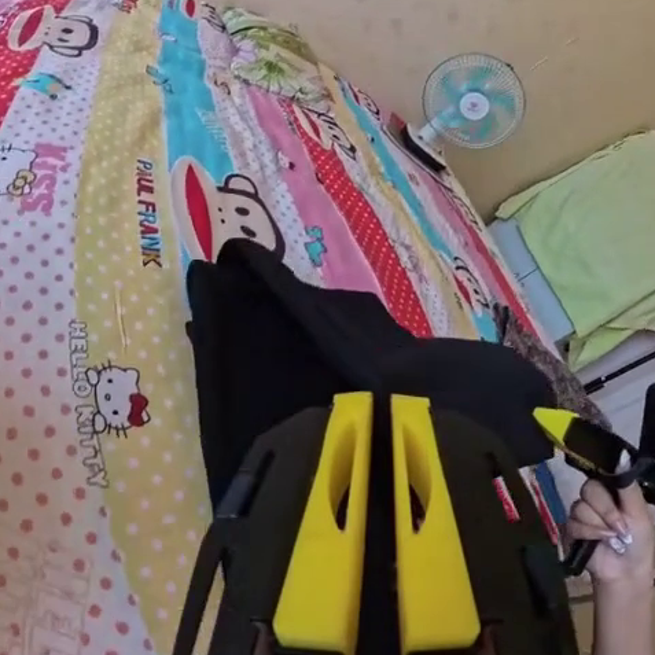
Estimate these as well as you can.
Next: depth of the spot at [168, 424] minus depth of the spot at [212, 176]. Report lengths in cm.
-22.0 cm
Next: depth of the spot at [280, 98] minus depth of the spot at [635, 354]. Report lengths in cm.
-88.2 cm
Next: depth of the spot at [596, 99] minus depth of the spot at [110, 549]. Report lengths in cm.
121.6 cm
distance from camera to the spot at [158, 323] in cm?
33.2 cm
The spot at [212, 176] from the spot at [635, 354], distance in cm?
224.5 cm
